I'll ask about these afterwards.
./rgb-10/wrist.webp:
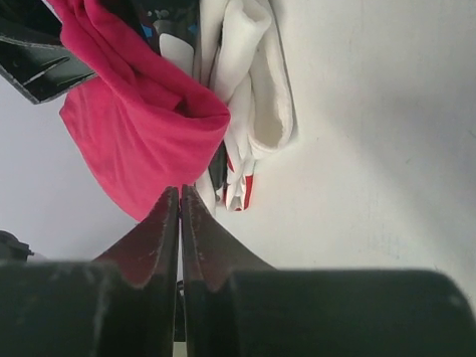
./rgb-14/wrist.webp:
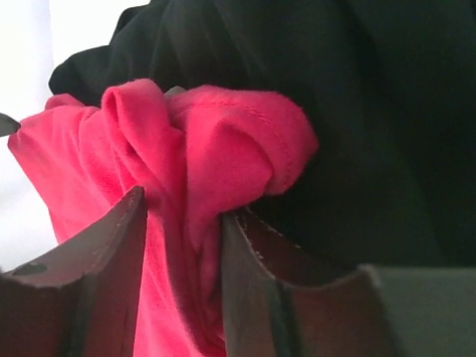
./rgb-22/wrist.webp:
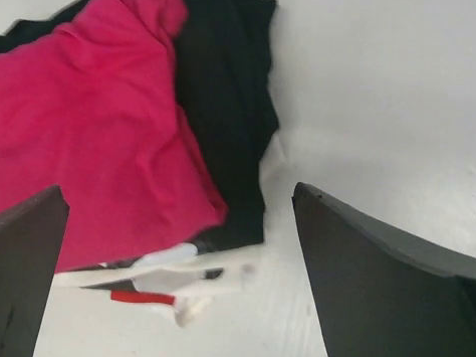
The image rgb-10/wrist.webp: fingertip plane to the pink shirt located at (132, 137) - 83 mm
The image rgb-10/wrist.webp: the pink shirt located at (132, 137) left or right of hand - left
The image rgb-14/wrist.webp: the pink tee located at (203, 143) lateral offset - 7 mm right
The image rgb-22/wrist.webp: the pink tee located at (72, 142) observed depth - 289 mm
